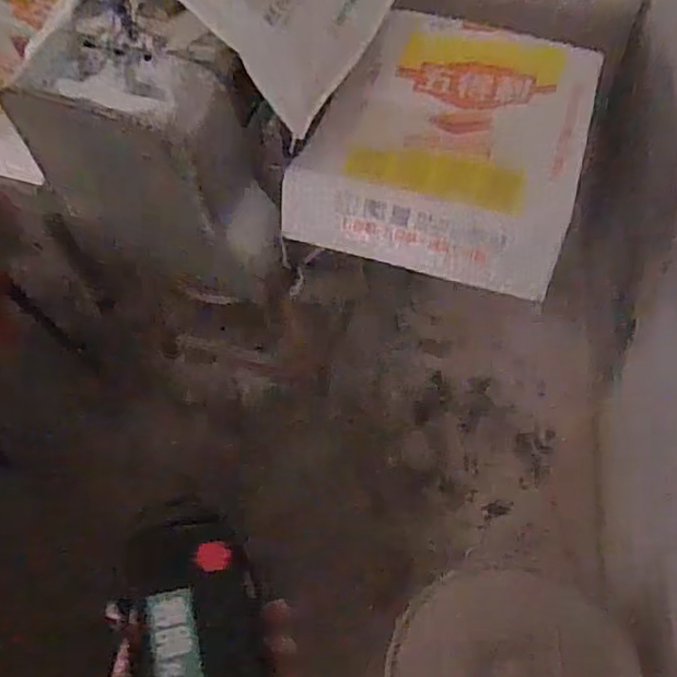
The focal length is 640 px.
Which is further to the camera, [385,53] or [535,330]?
[535,330]

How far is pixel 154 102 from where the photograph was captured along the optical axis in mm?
998

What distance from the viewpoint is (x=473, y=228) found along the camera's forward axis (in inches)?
43.04

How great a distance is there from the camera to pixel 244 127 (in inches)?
43.61

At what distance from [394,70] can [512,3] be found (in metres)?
0.585

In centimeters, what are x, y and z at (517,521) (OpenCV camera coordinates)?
(42.0, 42.7, 142.5)

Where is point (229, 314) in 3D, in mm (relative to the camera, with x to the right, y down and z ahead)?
(-276, -54, 1669)

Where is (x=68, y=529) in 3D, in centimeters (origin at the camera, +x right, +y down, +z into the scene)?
(-70.5, 50.4, 165.5)

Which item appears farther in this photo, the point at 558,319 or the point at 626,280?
the point at 558,319

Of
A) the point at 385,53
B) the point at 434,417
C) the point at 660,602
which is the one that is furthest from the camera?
the point at 434,417

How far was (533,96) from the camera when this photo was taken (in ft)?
4.126

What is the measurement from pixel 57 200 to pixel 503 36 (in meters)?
1.006

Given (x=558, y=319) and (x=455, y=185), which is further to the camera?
(x=558, y=319)

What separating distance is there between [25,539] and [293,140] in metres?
1.220

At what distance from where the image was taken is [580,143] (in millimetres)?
1152

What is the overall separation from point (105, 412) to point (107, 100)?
90.9 cm

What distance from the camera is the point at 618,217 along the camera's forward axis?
1.549 metres

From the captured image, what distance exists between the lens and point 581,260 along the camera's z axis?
163.6 centimetres

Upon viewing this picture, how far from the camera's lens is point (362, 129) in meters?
1.251

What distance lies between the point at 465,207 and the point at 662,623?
76.4cm

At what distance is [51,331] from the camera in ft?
5.292

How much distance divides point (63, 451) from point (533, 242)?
1273 millimetres

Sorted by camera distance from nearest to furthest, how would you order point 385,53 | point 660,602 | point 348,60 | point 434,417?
point 660,602 < point 348,60 < point 385,53 < point 434,417
